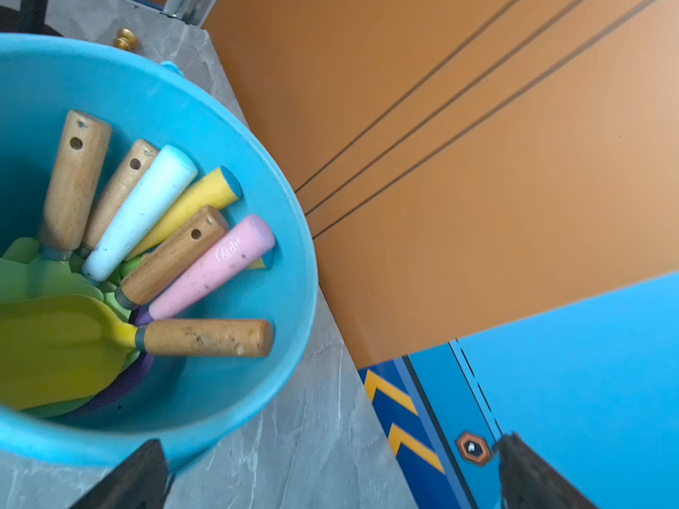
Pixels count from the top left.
i need the depth for the wooden handle @ [83, 143]
(Unit: mm) Just the number.
198
Give the true size of the wooden handle @ [83, 143] along its longest axis. (Unit: mm) Just the number.
81
